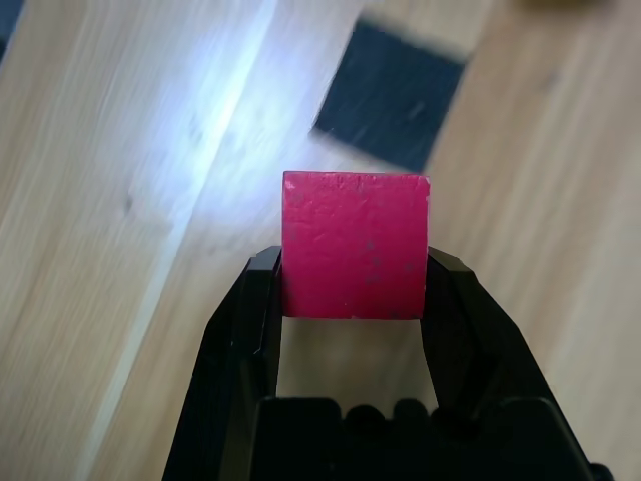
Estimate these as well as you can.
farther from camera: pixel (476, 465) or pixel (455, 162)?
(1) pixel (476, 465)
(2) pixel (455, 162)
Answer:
2
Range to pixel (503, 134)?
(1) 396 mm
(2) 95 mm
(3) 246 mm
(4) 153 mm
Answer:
4
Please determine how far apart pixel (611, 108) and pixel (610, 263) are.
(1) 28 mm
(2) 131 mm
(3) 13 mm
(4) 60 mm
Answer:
4
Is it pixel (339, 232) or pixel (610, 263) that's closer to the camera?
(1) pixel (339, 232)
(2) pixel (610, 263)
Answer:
1
